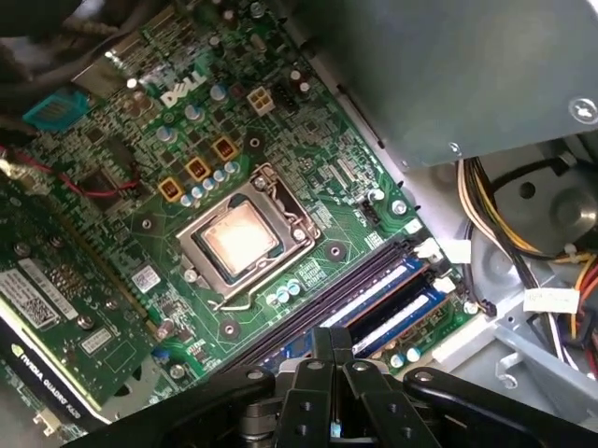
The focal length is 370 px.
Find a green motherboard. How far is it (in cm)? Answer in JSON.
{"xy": [249, 195], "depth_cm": 20.1}
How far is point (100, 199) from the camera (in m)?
0.199
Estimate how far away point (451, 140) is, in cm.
13.8
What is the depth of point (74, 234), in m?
0.196
